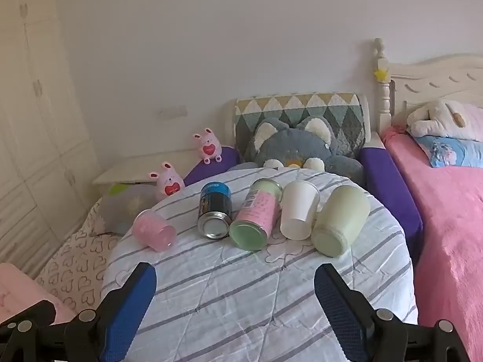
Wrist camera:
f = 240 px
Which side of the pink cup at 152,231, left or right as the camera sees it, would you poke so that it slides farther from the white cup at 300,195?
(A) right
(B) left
A
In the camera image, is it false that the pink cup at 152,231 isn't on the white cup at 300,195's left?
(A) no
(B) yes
B
